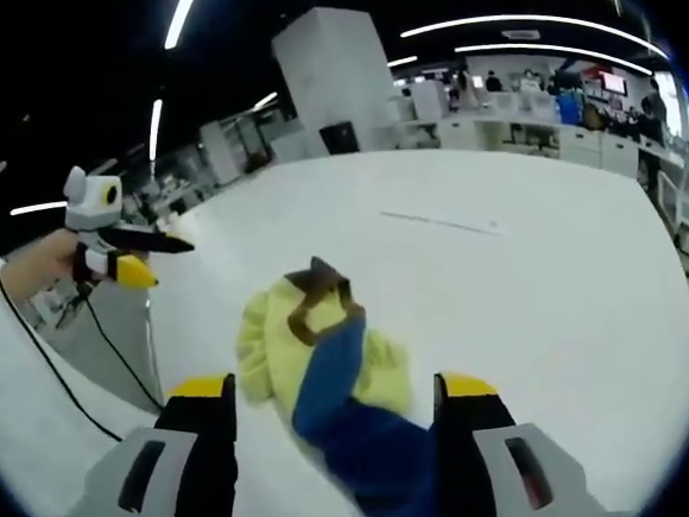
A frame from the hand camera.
Which is further into the scene, pixel column 500, row 89 or pixel column 474, row 194?
Pixel column 500, row 89
ok so pixel column 145, row 372 and pixel column 219, row 265, which one is further away from the camera in this shot
Pixel column 219, row 265
Would you say pixel column 304, row 336 lies more than 400 millimetres from where the camera is? (Y/N)
N
